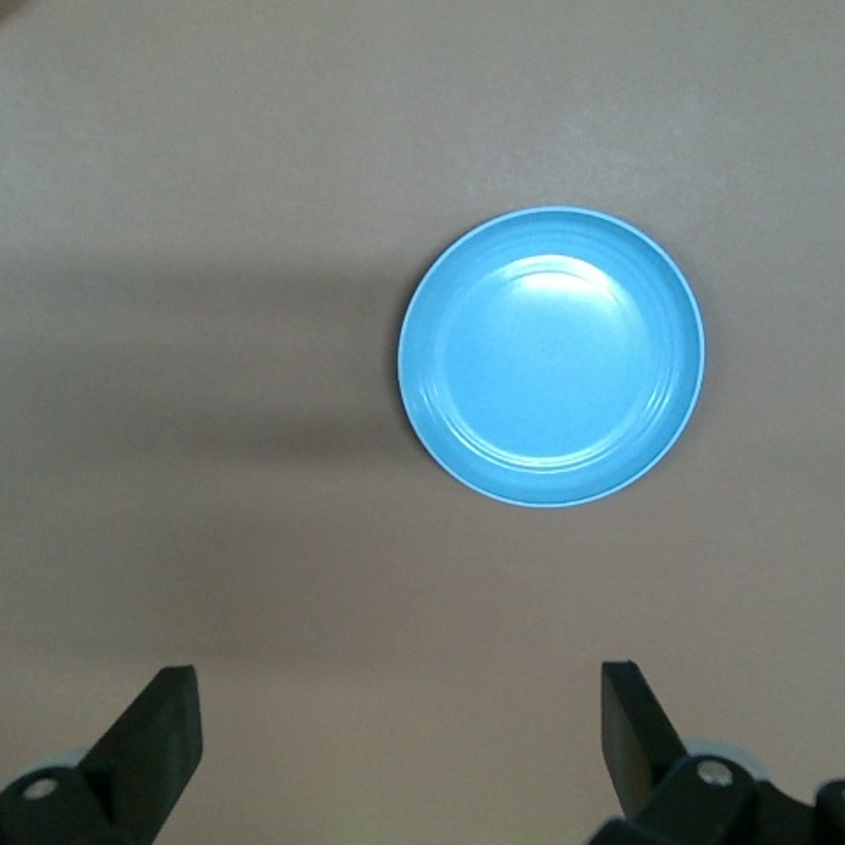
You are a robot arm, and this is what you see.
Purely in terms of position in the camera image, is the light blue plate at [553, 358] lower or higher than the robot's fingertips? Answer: Higher
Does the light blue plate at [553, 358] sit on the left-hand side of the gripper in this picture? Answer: No
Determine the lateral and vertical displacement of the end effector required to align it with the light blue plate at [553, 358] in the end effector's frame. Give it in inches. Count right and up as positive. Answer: 3.3, 2.8
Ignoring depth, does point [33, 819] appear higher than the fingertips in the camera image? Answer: No
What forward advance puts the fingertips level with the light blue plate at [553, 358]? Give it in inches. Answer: 11.9
